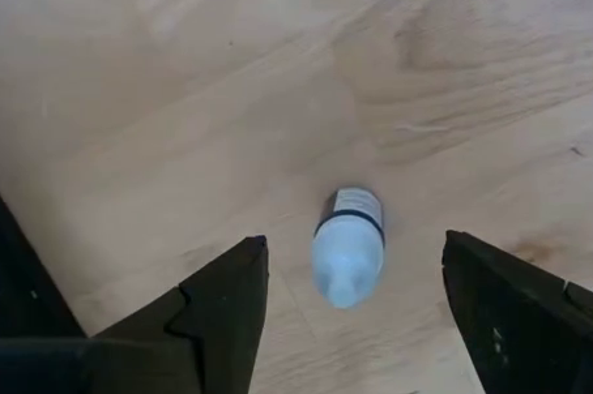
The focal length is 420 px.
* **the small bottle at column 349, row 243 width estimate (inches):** 0.7
